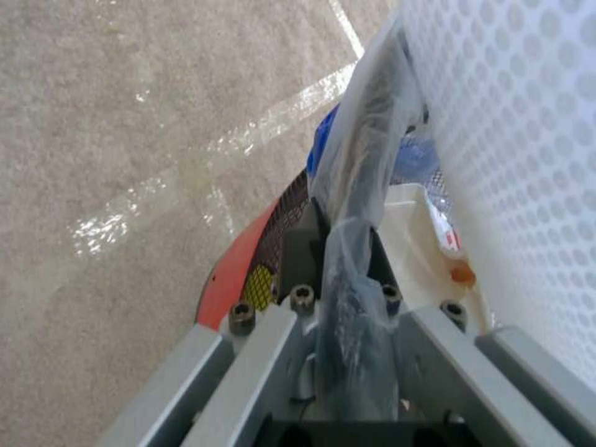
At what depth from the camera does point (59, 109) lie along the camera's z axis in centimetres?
36.7

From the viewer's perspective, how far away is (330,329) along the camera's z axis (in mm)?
94

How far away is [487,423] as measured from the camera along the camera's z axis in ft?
0.199

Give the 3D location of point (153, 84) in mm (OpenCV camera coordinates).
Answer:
(-211, -151, 445)

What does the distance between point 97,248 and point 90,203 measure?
0.042m

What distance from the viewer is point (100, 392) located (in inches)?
12.34

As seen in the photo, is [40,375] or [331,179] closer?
[331,179]

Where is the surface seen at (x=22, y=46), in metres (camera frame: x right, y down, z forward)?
(-0.329, -0.157, 0.364)

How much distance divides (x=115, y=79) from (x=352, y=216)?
16.98 inches

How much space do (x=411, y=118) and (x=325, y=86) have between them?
22.81 inches

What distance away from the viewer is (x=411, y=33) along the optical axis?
0.388ft

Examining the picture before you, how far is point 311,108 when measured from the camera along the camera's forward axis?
62.6cm

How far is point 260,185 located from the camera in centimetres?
50.1

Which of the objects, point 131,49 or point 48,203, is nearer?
point 48,203

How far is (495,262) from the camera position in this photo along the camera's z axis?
12.7cm

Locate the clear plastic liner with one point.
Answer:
[357, 205]

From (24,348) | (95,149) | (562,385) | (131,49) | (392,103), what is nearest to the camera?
(562,385)

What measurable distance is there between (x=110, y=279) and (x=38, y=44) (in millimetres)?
240
